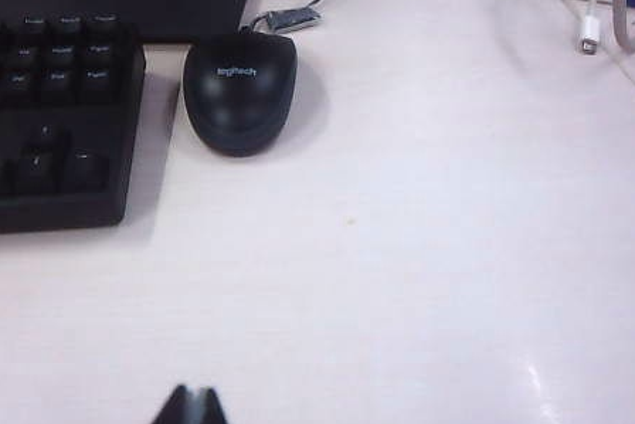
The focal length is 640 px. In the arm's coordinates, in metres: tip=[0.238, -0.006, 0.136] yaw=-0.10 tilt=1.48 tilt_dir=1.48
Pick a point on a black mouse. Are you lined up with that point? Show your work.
Black mouse: pixel (240, 73)
Going straight down, the gripper lands: below the image
Offset right in the image ≈ -0.005 m
Offset up in the image ≈ 0.234 m
Image right, in the arm's axes = (cos(yaw), sin(yaw)) = (cos(-0.10), sin(-0.10)) = (0.995, -0.100)
Image up, in the arm's axes = (-sin(yaw), cos(yaw)) = (0.100, 0.995)
Move = offset right · image right + offset up · image up = -0.005 · (0.995, -0.100) + 0.234 · (0.100, 0.995) = (0.018, 0.233) m
Goal = tip + move = (0.238, -0.006) + (0.018, 0.233) = (0.256, 0.227) m
Distance to move = √(0.018² + 0.233²) = 0.234 m
Lined up (within 0.02 m)? 0.234 ≥ 0.02, so no
